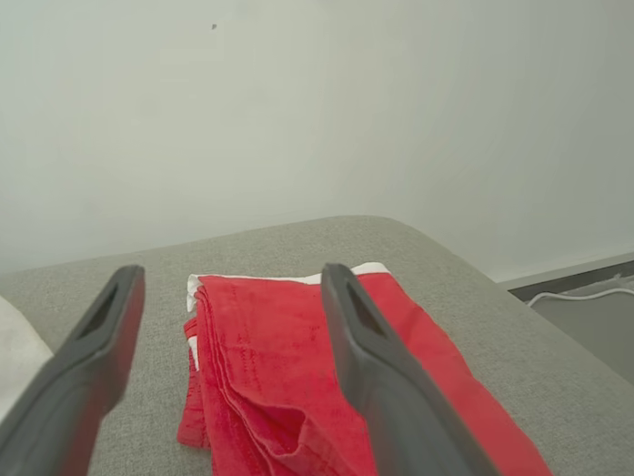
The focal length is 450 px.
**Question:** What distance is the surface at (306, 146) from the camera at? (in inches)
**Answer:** Approximately 24 inches.

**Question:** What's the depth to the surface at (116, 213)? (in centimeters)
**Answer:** Somewhere near 55 centimeters.

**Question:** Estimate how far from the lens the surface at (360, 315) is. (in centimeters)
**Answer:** Close to 10 centimeters.

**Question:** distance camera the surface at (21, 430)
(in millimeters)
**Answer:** The surface at (21, 430) sits about 59 millimeters away.

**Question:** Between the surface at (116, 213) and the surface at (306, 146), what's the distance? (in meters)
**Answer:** Straight line: 0.27 meters.

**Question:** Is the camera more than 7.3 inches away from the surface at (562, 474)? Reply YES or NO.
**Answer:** YES

